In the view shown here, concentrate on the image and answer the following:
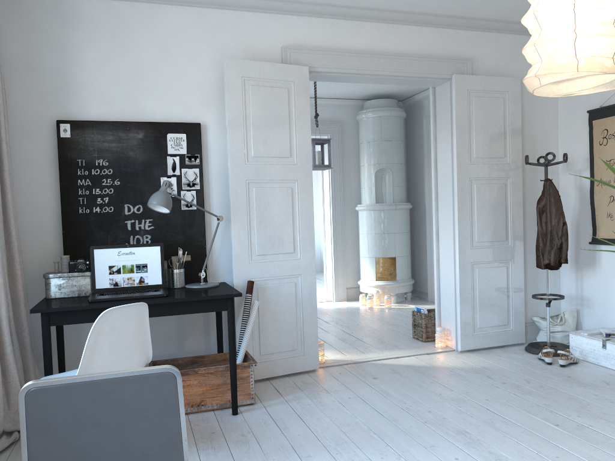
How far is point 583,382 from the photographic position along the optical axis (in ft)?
12.0

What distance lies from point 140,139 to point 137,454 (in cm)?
261

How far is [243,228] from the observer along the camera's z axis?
384cm

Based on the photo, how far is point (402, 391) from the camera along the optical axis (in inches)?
142

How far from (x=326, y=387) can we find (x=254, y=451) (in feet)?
3.53

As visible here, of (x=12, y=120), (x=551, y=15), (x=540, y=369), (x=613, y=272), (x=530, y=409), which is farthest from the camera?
(x=613, y=272)

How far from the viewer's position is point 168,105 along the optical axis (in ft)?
12.5

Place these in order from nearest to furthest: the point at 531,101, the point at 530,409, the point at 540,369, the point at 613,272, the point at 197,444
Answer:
the point at 197,444 < the point at 530,409 < the point at 540,369 < the point at 613,272 < the point at 531,101

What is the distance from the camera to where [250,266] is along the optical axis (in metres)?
3.87

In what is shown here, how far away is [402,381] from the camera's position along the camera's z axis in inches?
151

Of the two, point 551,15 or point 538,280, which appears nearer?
point 551,15

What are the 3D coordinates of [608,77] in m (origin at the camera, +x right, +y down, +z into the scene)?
(1.00, -0.54, 1.78)

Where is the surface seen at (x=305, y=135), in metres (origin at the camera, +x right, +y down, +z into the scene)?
(-0.01, -0.79, 4.05)

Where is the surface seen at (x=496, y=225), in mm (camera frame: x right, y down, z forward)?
(1638, -123, 4603)

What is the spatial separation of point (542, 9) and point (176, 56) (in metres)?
2.81

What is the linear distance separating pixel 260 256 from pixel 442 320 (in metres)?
1.89

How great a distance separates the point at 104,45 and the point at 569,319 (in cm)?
434

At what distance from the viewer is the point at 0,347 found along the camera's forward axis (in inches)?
115

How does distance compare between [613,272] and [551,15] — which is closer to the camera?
[551,15]

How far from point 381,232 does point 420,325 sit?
222 centimetres

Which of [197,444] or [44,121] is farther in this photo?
[44,121]

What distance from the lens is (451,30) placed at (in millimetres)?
4503

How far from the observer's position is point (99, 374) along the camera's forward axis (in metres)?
1.47
